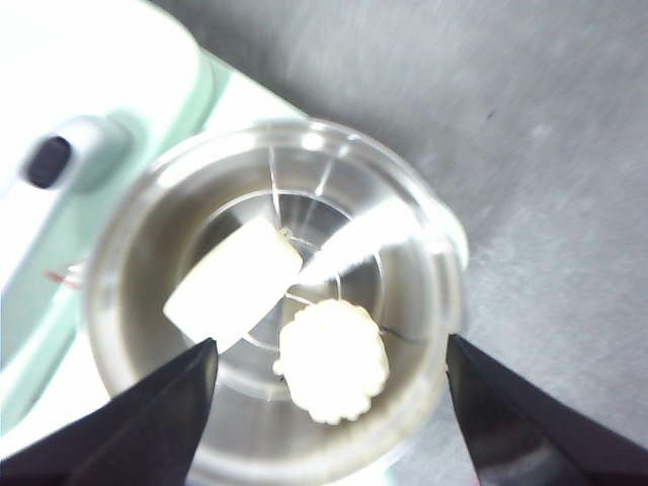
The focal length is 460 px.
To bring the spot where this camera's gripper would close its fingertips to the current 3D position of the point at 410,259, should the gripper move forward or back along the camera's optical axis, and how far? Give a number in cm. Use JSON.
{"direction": "forward", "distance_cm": 7.2}

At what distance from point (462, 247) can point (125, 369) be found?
0.19 metres

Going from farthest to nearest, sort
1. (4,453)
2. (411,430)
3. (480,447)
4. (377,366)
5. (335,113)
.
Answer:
(335,113) → (4,453) → (377,366) → (411,430) → (480,447)

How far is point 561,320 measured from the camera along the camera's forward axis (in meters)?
0.34

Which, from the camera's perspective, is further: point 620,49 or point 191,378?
point 620,49

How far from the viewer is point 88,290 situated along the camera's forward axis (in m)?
0.17

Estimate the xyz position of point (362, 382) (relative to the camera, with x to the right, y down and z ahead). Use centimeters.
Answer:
(1.4, 6.3, 20.5)

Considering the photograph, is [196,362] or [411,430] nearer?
[196,362]

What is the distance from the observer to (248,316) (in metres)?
0.20

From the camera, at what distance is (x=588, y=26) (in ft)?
1.12

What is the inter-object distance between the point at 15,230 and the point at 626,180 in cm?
38.8

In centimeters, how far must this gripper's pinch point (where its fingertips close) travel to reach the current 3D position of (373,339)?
9.1

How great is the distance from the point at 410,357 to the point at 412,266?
0.04 meters

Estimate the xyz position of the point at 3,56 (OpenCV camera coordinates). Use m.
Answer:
(-0.157, -0.089, 0.217)

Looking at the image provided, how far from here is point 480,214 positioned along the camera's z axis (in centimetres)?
33.7

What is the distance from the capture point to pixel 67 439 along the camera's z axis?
7.5 cm

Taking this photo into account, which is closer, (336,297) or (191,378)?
(191,378)

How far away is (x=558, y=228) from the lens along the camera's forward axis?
1.124ft

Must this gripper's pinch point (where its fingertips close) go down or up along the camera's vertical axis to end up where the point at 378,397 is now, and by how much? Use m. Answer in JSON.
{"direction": "down", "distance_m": 0.040}

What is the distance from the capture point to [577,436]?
75 millimetres

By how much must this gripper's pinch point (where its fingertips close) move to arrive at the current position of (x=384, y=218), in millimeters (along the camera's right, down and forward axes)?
(22, -40, 79)

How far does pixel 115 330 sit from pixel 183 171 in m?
0.07

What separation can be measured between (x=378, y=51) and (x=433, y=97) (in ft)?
0.17

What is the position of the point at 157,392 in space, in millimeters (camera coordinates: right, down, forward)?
(-34, 30, 91)

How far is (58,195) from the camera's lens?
18.9 cm

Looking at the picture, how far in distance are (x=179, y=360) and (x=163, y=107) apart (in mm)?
160

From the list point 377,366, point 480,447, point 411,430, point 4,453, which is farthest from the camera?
point 4,453
